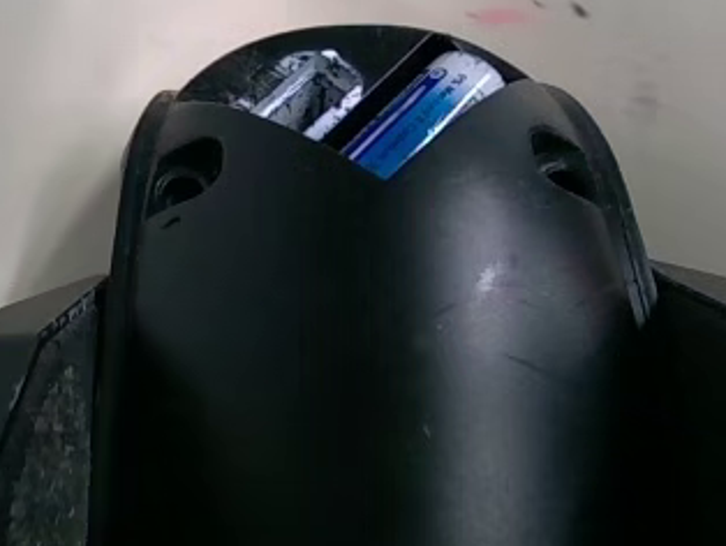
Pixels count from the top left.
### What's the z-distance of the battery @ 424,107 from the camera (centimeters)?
10.3 cm

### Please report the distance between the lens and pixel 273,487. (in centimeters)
7.8 cm

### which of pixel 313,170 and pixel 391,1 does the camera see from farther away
pixel 391,1

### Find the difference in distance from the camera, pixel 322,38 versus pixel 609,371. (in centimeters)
2.3 cm

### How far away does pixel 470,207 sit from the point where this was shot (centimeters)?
9.4 cm

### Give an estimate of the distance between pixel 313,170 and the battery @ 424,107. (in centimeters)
1.6 cm

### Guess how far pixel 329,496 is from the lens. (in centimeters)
7.8 cm

